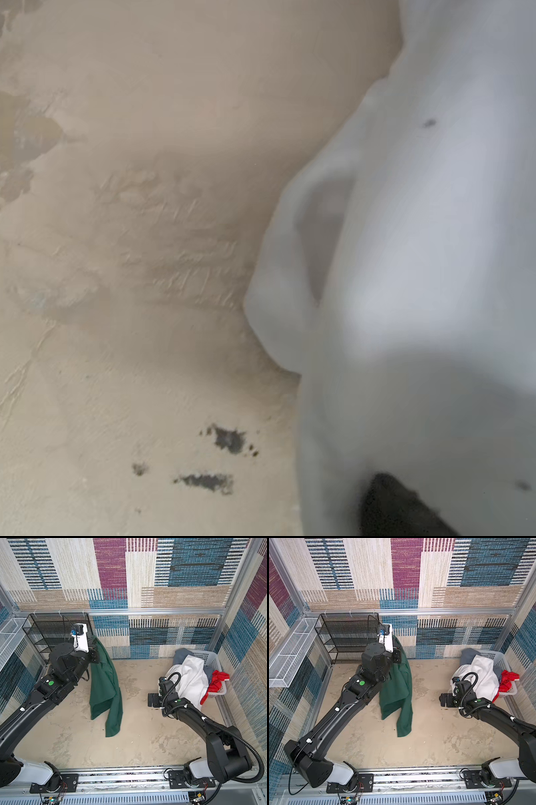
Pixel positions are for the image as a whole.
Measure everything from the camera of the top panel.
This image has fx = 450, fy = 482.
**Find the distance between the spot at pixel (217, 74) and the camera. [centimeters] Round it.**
22 centimeters.

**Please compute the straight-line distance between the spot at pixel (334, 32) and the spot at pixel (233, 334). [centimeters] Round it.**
Somewhere around 14 centimeters.

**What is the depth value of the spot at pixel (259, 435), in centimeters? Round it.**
It's roughly 19 centimeters from the lens.

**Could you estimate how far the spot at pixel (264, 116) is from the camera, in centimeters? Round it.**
22 centimeters or so.

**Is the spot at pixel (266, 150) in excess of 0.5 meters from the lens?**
no

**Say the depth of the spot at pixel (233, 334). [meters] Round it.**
About 0.20 meters from the camera.

